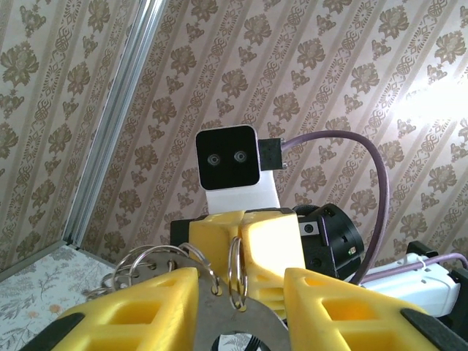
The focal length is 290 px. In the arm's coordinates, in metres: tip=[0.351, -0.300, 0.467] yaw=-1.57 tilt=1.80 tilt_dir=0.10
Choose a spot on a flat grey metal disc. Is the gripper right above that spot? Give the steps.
Flat grey metal disc: at (242, 325)
Spot straight below the gripper: (241, 280)
Gap right in the image ≈ 0.014 m
Gap up in the image ≈ 0.022 m (measured in the arm's xy plane; from this camera angle, the point appears below the landing spot)
Image right, in the arm's axes = (cos(yaw), sin(yaw)) = (cos(-1.57), sin(-1.57)) = (0.001, -1.000)
Image up, in the arm's axes = (-sin(yaw), cos(yaw)) = (1.000, 0.001)
Move = gap right × image right + gap up × image up = 0.014 × (0.001, -1.000) + 0.022 × (1.000, 0.001) = (0.022, -0.014) m
Goal = tip + move = (0.351, -0.300) + (0.022, -0.014) = (0.373, -0.314) m
Length of the move = √(0.022² + (-0.014)²) = 0.026 m
Lined up (within 0.02 m)? 0.026 ≥ 0.02, so no
